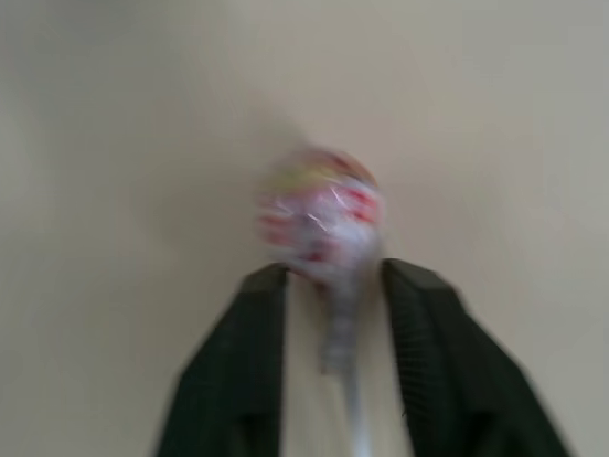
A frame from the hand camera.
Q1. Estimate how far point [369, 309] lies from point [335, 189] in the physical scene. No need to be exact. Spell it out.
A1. three centimetres

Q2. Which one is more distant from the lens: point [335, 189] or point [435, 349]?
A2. point [335, 189]

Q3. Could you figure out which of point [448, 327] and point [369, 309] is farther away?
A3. point [369, 309]

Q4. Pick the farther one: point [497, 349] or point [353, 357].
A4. point [353, 357]

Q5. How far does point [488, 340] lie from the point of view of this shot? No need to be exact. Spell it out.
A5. seven centimetres

